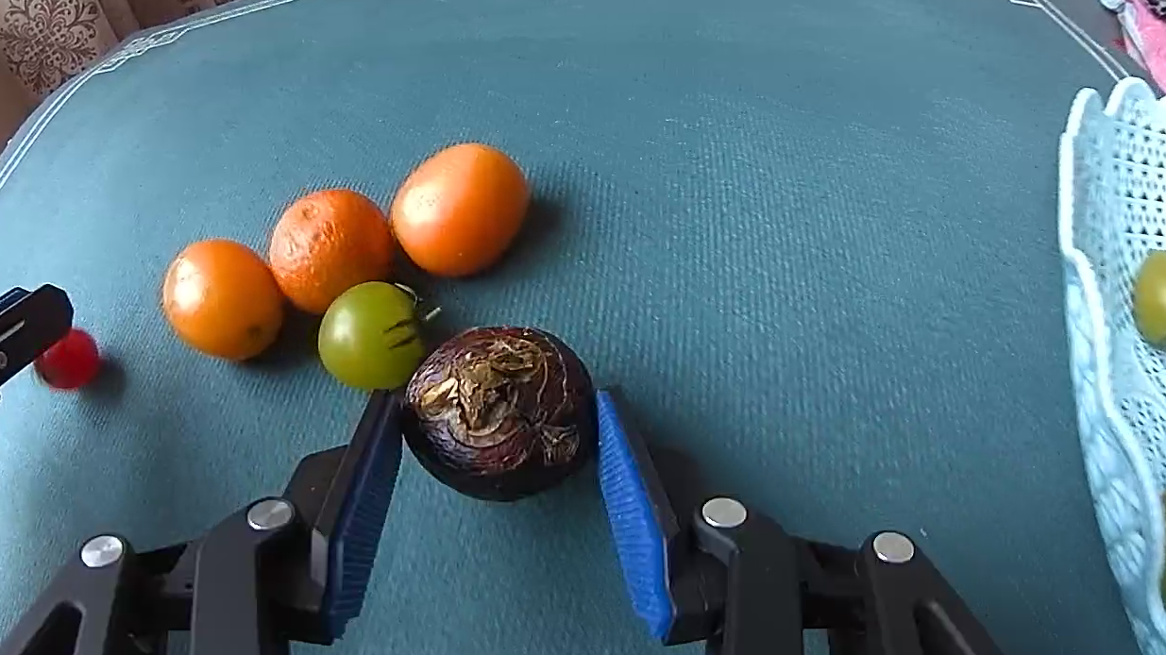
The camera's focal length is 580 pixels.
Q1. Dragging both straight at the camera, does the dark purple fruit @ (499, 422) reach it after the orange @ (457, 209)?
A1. no

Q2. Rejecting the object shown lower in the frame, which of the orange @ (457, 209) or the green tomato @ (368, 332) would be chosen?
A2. the orange

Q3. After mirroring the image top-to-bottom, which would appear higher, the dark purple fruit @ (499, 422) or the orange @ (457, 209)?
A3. the dark purple fruit

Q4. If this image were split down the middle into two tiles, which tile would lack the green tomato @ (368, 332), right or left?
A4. right

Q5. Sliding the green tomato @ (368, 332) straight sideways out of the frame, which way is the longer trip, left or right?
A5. right

